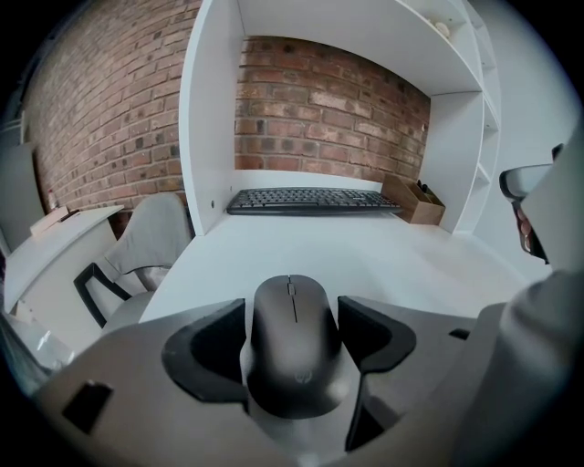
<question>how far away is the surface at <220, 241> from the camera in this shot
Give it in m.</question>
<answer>0.200 m.</answer>
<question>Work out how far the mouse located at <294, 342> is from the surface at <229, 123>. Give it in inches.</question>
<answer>16.2 in.</answer>
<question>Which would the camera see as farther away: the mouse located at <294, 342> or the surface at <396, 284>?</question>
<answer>The surface at <396, 284>.</answer>
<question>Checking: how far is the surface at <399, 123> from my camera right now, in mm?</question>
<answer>396 mm.</answer>
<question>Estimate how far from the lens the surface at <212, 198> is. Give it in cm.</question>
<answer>22.8 cm.</answer>
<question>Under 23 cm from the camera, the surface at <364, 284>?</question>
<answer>Yes.</answer>
